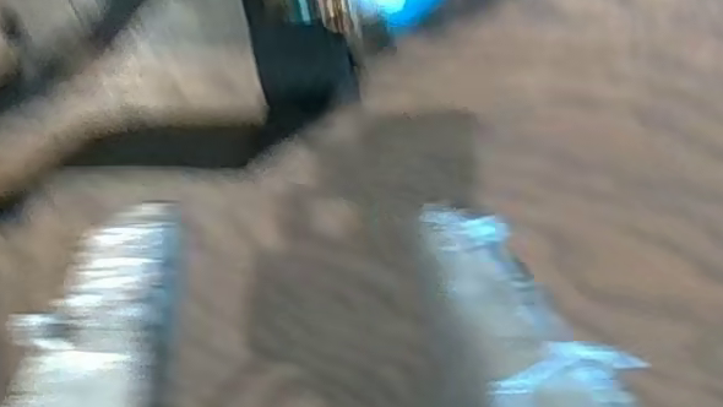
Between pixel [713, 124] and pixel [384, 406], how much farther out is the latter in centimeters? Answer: 6 cm.
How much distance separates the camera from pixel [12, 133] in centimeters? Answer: 36 cm.
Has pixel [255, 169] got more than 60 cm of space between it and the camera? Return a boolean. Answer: False
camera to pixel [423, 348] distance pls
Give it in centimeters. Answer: 36 cm.
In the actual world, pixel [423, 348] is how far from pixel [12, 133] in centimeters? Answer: 22 cm.
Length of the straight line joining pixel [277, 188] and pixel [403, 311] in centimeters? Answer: 8 cm.
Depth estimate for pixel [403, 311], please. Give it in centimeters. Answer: 35 cm.
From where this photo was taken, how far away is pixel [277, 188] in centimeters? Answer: 35 cm.
